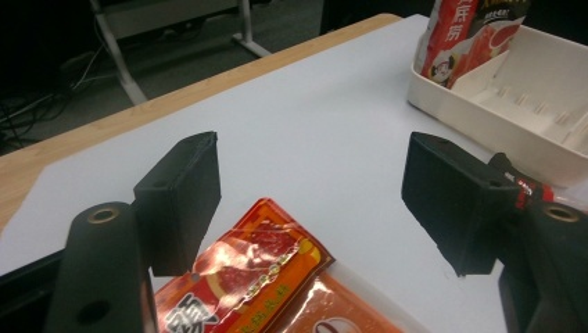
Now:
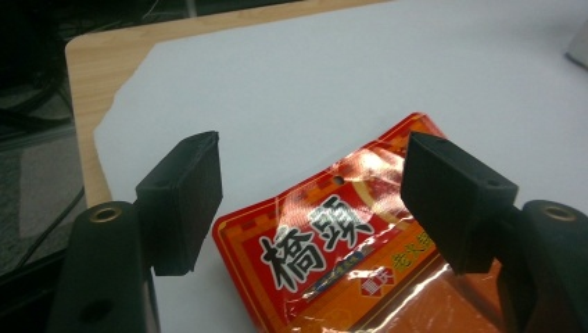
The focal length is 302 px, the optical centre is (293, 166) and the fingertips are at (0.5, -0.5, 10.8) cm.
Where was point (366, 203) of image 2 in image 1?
[216, 295]
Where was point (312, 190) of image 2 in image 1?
[171, 293]
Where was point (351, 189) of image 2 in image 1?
[205, 283]
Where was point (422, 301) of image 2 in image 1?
out of view
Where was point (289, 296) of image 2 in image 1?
out of view
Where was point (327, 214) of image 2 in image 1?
[181, 313]
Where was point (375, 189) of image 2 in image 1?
[224, 279]
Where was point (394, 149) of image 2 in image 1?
[245, 235]
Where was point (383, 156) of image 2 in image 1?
[234, 244]
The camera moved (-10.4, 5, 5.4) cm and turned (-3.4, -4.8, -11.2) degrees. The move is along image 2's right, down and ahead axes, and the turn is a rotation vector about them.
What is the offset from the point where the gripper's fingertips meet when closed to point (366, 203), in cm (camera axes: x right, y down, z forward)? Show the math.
Same point in image 1: (216, 295)
Lens distortion: small
Corrected for the turn = (216, 295) rotated by (3.4, 4.8, 11.2) degrees = (223, 258)
Parallax in x = 223 − 366 = -143 px
Pixels from centre = 223 − 293 = -70 px
Depth = (focal length × move right − pixels from centre × move ahead) ÷ parallax = (302 × (-10.4) − (-70) × 5.4) ÷ (-143) = (-3140.8 − (-378)) ÷ (-143) = -2762.8 ÷ (-143) = 19.3 cm
Right of the camera = (x − centre x) × depth ÷ focal length = (366 − 293) × 19.3 ÷ 302 = 4.7 cm
Down from the camera = (y − centre y) × depth ÷ focal length = (203 − 166) × 19.3 ÷ 302 = 2.4 cm
Offset = (right, down, depth) − fingertips = (4.7, 2.4, 19.3) − (0.5, -0.5, 10.8) = (4.2, 2.9, 8.5) cm
Between the fingers? no
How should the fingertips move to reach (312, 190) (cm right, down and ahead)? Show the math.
Same point in image 1: (171, 293)
Lens distortion: small
Corrected for the turn = (171, 293) rotated by (3.4, 4.8, 11.2) degrees = (182, 247)
Parallax in x = 182 − 312 = -130 px
Pixels from centre = 182 − 293 = -111 px
Depth = (focal length × move right − pixels from centre × move ahead) ÷ parallax = (302 × (-10.4) − (-111) × 5.4) ÷ (-130) = (-3140.8 − (-599.4)) ÷ (-130) = -2541.4 ÷ (-130) = 19.5 cm
Right of the camera = (x − centre x) × depth ÷ focal length = (312 − 293) × 19.5 ÷ 302 = 1.2 cm
Down from the camera = (y − centre y) × depth ÷ focal length = (190 − 166) × 19.5 ÷ 302 = 1.5 cm
Offset = (right, down, depth) − fingertips = (1.2, 1.5, 19.5) − (0.5, -0.5, 10.8) = (0.7, 2.0, 8.7) cm
Between the fingers? no
